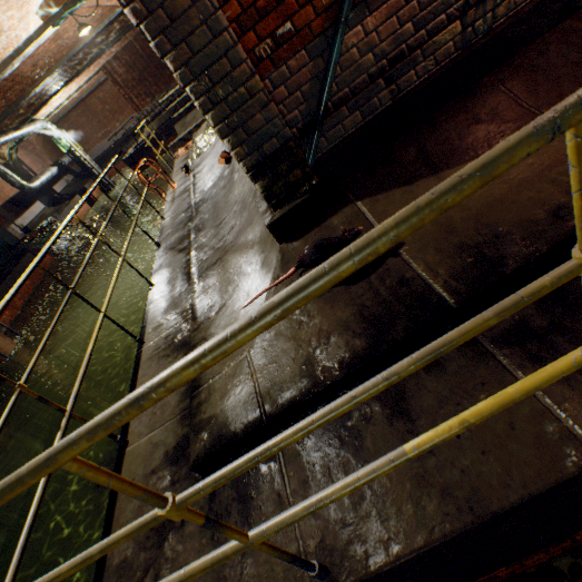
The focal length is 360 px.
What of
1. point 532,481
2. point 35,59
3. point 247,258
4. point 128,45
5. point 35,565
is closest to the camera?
point 532,481

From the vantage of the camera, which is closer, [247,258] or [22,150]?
[247,258]

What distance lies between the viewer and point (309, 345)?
230 centimetres

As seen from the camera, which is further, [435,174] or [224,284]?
[224,284]

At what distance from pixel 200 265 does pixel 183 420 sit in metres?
1.98

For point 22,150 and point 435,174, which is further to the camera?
point 22,150

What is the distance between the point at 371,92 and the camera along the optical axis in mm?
2650

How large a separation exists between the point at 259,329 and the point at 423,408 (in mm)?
1379

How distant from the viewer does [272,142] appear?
2495 millimetres

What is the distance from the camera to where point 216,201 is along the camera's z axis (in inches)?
210

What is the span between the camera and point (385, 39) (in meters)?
2.49

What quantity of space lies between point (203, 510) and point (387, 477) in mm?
1126

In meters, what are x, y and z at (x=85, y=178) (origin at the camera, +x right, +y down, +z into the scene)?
(-17.92, -9.74, 30.50)

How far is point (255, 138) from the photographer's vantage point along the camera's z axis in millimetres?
2453

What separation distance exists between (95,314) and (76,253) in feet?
15.4

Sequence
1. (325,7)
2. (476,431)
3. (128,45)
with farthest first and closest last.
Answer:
(128,45), (325,7), (476,431)

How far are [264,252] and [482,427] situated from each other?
82.2 inches

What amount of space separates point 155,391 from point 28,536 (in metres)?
1.97

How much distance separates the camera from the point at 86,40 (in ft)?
44.3

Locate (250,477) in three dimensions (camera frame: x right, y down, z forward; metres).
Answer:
(-0.23, 1.08, 2.03)

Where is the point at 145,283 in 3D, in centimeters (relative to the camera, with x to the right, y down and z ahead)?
(-866, -45, 2083)

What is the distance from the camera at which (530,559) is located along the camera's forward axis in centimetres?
204

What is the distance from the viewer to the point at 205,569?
122 cm
